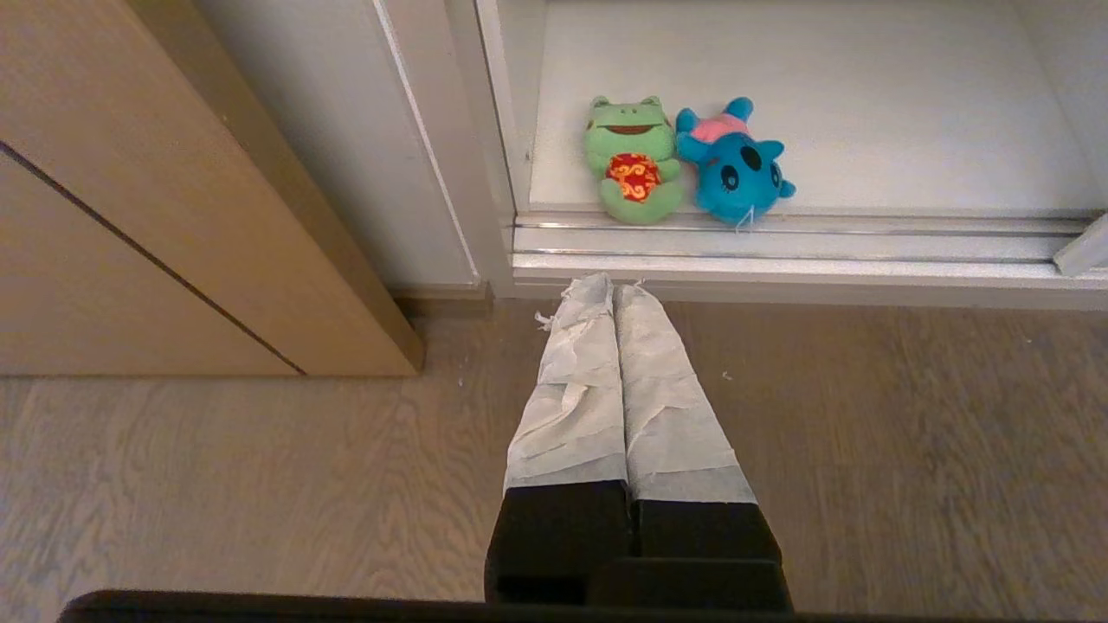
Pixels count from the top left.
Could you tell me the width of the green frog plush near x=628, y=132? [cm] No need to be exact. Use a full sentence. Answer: The green frog plush near x=628, y=132 measures 11cm across.
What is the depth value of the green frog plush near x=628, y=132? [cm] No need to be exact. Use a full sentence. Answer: The green frog plush near x=628, y=132 sits 74cm from the camera.
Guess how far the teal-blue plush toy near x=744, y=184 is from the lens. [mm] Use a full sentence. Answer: The depth of the teal-blue plush toy near x=744, y=184 is 687mm.
